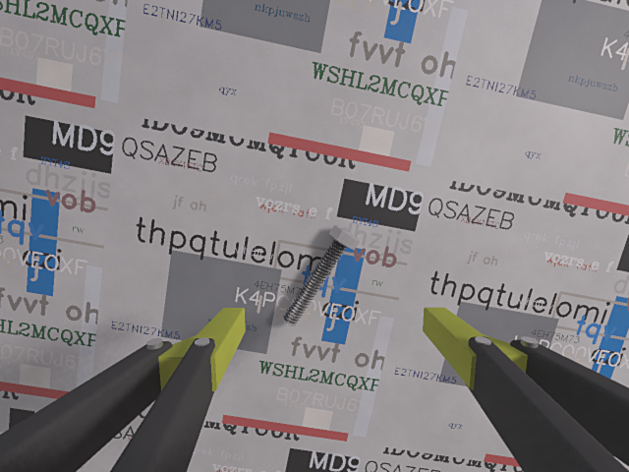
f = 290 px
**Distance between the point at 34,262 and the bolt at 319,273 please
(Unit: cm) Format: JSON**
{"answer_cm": 20.6}

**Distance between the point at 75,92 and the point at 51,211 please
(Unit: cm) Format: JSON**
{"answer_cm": 8.3}

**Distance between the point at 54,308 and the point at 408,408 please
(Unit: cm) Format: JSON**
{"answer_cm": 28.3}

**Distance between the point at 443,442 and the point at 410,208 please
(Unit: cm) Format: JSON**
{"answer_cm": 19.6}

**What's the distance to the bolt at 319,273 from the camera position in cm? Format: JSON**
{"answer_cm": 20.0}

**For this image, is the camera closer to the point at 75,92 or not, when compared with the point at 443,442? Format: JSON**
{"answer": true}

